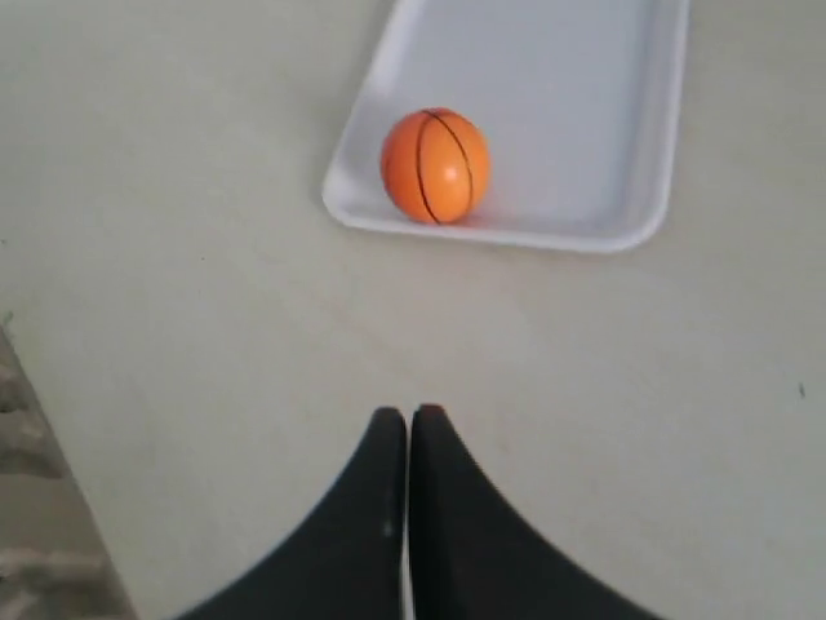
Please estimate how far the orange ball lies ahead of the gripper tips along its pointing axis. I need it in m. 0.223
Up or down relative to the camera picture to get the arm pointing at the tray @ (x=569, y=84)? up
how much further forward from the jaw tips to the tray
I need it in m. 0.318
